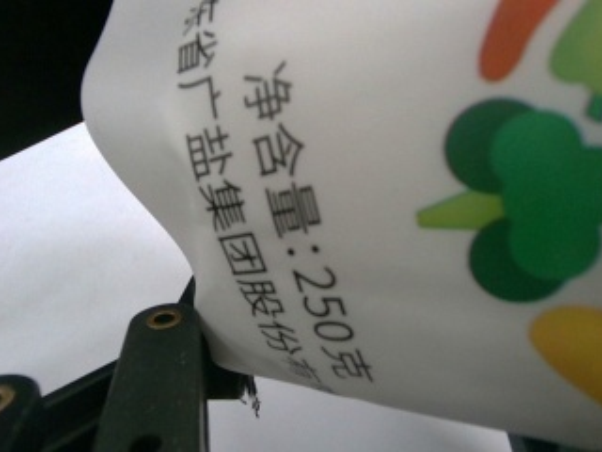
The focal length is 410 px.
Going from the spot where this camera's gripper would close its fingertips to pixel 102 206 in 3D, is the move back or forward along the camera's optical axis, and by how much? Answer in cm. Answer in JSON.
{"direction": "forward", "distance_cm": 15.1}

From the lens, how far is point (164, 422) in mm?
60

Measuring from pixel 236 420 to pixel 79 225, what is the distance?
0.169m

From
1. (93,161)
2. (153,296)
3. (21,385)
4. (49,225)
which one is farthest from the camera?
(93,161)

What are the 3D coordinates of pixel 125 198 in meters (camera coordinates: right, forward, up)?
(-0.115, 0.266, 0.018)

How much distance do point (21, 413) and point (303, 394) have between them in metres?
0.106

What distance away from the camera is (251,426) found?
0.146 m

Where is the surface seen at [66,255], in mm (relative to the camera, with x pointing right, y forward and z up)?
(-133, 231, -17)

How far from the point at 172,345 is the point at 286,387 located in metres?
0.090

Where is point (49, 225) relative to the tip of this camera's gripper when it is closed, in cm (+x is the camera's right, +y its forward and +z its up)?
(-16.7, 14.3, 0.7)

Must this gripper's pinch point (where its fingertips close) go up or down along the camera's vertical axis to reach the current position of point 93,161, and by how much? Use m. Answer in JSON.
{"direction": "up", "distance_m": 0.056}

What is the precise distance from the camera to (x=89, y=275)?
21.5 cm

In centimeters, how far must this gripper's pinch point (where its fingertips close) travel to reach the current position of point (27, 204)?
25.7

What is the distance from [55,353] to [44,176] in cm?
17.7

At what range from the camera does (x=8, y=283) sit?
0.720 ft

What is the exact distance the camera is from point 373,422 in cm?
14.2

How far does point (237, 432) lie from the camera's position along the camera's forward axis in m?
0.145

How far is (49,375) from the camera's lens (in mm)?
172

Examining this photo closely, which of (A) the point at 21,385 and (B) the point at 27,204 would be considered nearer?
(A) the point at 21,385

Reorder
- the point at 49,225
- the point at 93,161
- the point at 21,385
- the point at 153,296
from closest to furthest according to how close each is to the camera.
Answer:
1. the point at 21,385
2. the point at 153,296
3. the point at 49,225
4. the point at 93,161

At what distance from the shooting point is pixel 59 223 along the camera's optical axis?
0.839ft

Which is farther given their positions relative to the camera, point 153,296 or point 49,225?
point 49,225

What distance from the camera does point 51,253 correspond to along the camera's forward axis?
0.234m

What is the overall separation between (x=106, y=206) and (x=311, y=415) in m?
0.192

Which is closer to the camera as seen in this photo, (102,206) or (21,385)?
(21,385)

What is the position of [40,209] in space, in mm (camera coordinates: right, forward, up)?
(-173, 270, 11)
